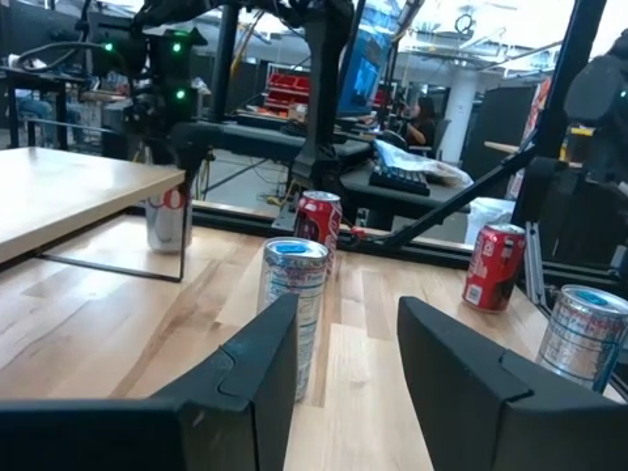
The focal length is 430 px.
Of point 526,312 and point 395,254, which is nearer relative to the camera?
point 526,312

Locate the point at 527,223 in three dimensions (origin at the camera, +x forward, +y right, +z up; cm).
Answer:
(74.2, 37.5, 2.2)

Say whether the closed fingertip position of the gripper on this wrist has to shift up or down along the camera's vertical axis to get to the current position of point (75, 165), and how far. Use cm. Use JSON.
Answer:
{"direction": "up", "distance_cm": 9.7}

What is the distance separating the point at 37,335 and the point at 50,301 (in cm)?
7.2

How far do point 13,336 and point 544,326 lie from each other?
0.633 meters

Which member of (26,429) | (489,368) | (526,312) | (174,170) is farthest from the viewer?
(526,312)

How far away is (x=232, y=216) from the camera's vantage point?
0.826m

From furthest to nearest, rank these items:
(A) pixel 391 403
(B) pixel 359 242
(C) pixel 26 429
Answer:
(B) pixel 359 242
(A) pixel 391 403
(C) pixel 26 429

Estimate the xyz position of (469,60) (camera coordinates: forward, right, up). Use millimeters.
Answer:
(4241, 1549, 1747)

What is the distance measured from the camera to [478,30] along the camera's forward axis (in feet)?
13.574

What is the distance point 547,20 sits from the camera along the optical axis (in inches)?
157.88

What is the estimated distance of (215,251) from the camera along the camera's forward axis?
679mm

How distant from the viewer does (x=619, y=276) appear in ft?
2.609

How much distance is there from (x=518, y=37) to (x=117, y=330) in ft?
15.523

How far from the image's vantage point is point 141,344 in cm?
41.0

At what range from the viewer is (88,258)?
1.904 feet

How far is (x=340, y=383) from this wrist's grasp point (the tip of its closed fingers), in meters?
0.315

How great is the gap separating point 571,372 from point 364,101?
1.180 m

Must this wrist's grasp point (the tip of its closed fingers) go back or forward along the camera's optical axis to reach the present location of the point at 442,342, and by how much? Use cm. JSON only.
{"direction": "back", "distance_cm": 3.1}

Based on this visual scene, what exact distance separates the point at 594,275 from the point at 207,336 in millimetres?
726

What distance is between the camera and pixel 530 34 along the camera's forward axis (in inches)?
160.68

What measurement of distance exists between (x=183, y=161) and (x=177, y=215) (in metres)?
0.088

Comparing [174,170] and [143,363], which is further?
[174,170]

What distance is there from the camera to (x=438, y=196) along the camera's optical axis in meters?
1.032

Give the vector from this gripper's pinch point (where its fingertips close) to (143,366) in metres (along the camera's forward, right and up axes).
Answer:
(0.269, -0.163, -0.098)

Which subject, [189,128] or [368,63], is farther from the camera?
[368,63]

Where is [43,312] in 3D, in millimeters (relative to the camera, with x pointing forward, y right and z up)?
(439, -285, -81)
